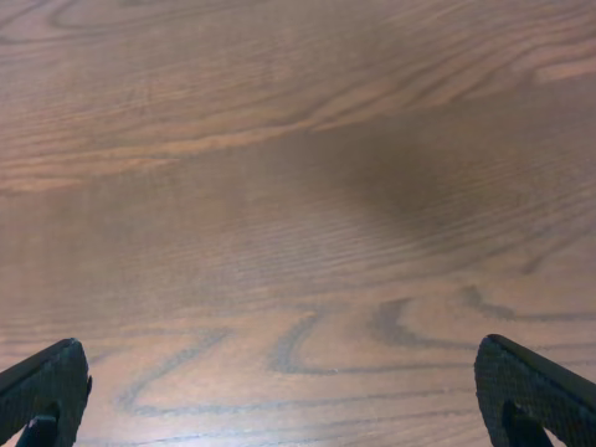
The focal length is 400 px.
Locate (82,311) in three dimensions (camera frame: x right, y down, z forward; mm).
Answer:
(-203, 82, 367)

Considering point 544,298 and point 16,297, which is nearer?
point 544,298

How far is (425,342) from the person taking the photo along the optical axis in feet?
1.10

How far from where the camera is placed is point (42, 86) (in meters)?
0.46

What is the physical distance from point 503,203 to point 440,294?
103 millimetres

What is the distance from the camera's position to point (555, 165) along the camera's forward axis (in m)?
0.38

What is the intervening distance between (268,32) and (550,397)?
18.20 inches

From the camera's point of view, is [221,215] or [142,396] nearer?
[142,396]

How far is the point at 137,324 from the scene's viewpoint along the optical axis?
0.36 meters

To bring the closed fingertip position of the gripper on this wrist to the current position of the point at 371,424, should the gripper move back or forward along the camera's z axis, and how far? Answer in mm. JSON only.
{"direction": "forward", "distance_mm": 225}

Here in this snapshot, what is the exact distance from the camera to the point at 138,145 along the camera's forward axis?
42.0 cm

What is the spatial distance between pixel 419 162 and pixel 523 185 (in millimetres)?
93

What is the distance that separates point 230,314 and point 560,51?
0.41 m

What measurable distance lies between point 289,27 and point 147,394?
15.91 inches

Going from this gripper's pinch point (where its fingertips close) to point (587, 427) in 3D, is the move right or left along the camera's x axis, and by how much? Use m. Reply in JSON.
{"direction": "right", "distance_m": 0.049}

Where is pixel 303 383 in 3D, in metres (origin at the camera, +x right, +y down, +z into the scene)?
(0.004, 0.131, 0.333)

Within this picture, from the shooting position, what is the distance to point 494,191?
1.221 feet

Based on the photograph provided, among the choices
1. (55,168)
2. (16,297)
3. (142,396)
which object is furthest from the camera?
(55,168)

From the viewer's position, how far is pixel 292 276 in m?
0.36

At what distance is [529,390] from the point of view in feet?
0.24

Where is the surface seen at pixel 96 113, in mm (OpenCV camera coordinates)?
(-228, -124, 439)

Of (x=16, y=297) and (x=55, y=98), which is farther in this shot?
(x=55, y=98)

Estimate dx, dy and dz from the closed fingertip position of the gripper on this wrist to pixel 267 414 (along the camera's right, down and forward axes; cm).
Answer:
(-1.9, 12.1, 23.2)

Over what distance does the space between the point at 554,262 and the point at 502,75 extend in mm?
192

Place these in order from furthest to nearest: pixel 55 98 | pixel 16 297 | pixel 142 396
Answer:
pixel 55 98 → pixel 16 297 → pixel 142 396

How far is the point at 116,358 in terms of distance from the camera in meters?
0.35

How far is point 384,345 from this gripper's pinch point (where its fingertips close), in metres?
0.26
